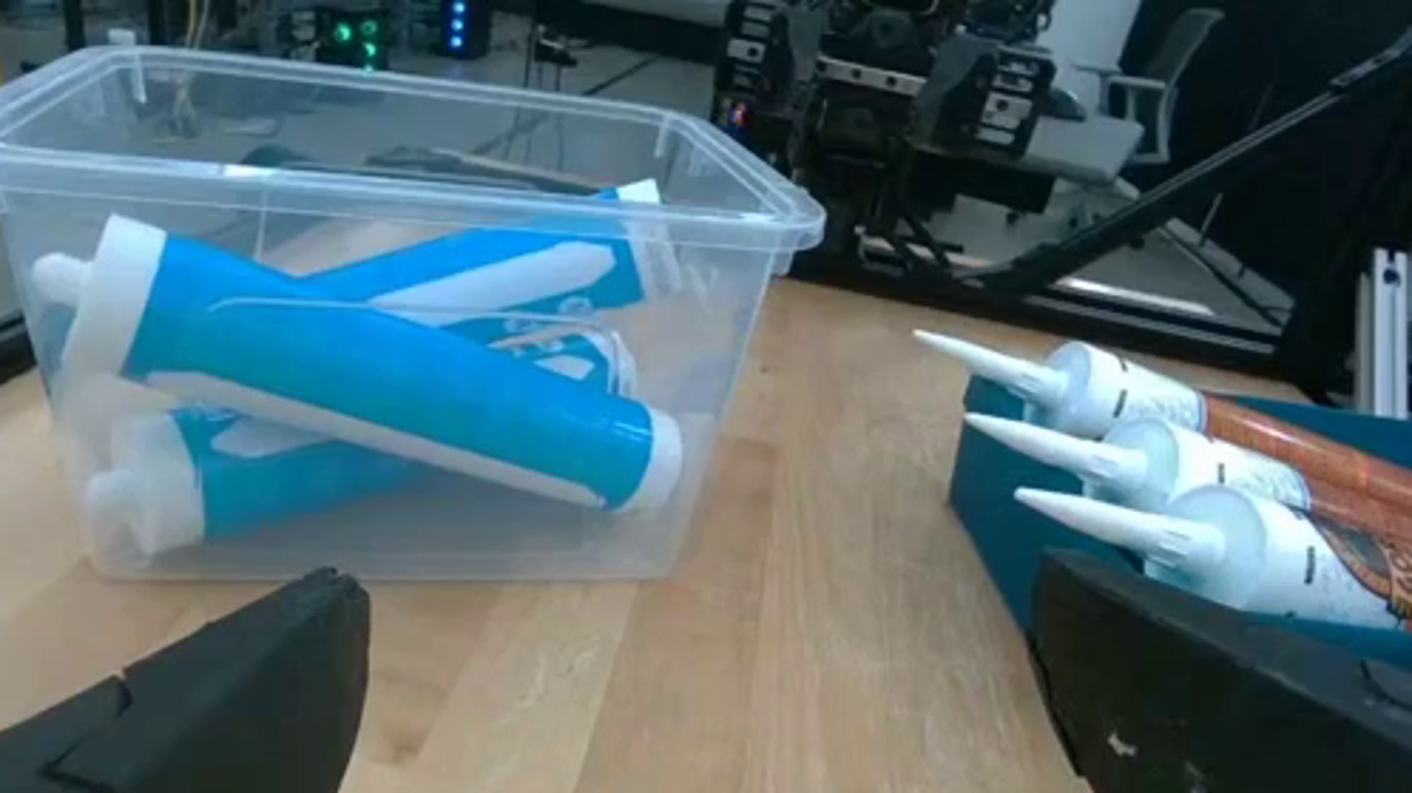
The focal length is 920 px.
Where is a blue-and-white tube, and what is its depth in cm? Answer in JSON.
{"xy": [205, 325], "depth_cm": 26.0}
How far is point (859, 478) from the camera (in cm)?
45.3
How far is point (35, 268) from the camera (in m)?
0.25
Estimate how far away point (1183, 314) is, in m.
0.73
